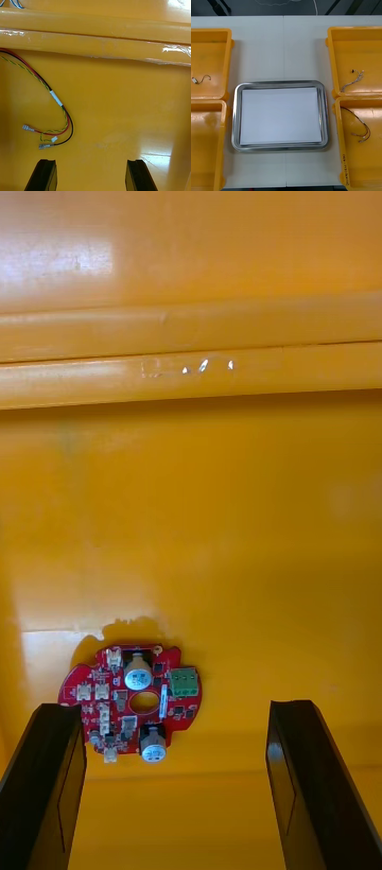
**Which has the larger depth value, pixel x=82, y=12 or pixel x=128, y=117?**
pixel x=128, y=117

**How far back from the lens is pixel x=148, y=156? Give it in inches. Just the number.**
9.3

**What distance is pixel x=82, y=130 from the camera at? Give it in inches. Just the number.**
8.8

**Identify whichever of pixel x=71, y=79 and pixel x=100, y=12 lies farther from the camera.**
pixel x=71, y=79

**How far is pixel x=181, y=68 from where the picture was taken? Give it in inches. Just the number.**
7.7

